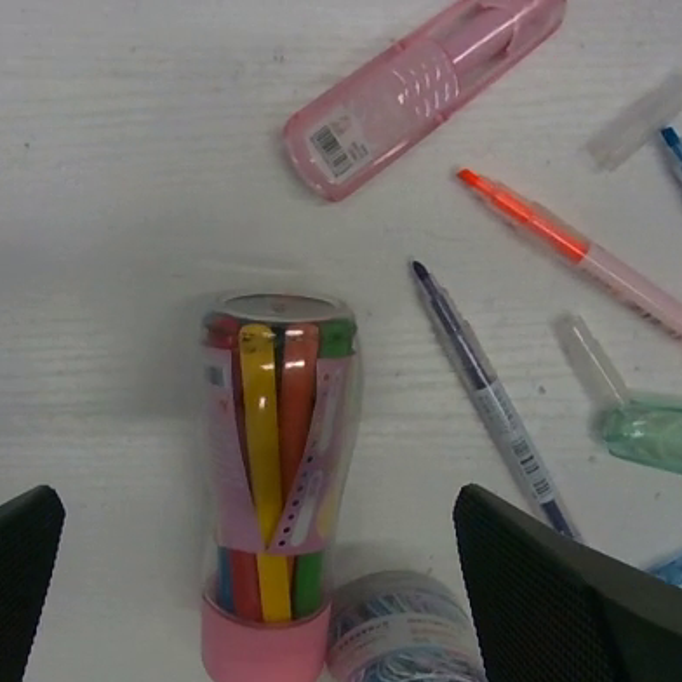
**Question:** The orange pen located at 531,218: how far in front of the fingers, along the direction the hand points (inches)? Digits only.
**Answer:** 3.9

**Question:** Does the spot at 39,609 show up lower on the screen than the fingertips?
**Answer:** yes

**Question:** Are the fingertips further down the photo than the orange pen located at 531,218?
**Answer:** yes

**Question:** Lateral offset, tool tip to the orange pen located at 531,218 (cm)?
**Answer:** 8.2 to the right

